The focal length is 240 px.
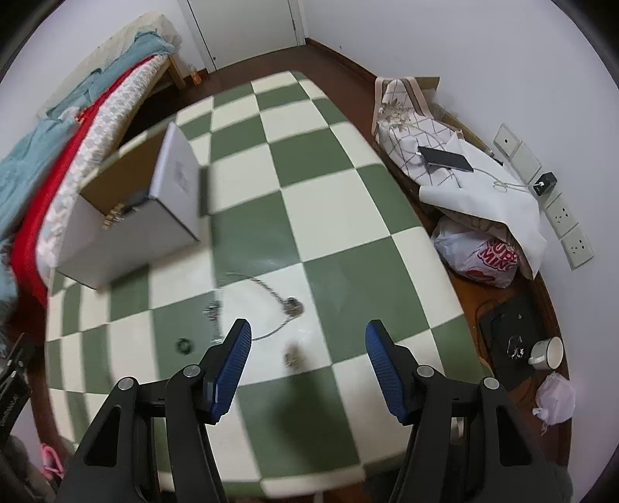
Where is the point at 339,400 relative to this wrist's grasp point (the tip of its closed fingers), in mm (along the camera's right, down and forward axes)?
(21, 58, 15)

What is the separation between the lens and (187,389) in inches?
2.38

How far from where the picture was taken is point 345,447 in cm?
12.8

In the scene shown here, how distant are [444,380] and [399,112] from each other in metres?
0.748

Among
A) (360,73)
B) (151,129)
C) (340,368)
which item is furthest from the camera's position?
(360,73)

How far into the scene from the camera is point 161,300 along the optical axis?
0.631 feet

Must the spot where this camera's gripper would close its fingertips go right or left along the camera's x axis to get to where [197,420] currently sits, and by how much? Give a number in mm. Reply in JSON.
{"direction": "left", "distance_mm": 32}

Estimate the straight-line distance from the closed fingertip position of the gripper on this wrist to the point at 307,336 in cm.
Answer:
3.9

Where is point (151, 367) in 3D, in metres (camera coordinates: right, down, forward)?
(-0.141, 0.094, 0.168)

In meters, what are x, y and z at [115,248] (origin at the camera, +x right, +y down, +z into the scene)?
(-0.181, -0.014, 0.170)

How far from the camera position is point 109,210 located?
249 mm

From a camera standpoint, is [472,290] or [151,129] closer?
[151,129]

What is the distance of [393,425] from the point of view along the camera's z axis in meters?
0.130

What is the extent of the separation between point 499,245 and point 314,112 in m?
0.478

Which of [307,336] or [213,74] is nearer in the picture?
[307,336]

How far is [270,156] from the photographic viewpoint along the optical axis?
24.2cm

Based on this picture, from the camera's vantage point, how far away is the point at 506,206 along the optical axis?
371 millimetres

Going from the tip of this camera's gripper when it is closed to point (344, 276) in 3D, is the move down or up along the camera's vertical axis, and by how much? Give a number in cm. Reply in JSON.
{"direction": "up", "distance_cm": 2.6}

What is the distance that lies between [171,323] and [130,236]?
0.085 metres

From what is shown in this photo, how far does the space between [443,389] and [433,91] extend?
863 mm

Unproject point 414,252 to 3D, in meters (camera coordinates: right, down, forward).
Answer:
(0.085, -0.009, 0.178)

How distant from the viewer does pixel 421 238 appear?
7.16 inches

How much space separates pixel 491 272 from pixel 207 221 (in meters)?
0.604

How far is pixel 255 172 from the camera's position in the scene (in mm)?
235

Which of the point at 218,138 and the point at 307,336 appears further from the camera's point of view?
the point at 218,138

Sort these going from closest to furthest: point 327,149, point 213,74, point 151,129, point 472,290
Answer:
point 327,149, point 151,129, point 472,290, point 213,74

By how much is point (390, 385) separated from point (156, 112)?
7.306ft
